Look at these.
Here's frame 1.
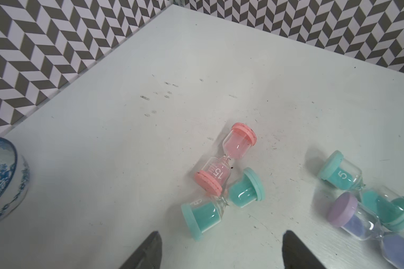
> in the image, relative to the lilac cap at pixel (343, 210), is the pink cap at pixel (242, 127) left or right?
left
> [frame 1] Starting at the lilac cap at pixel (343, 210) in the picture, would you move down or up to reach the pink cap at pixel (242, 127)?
up
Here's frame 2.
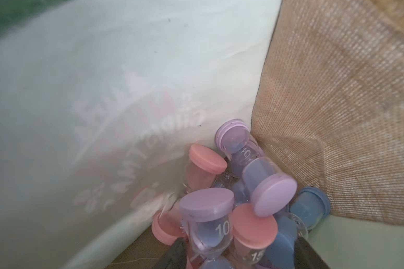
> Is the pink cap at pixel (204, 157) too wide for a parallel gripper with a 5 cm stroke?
nope
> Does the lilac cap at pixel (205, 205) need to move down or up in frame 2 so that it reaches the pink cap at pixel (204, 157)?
up
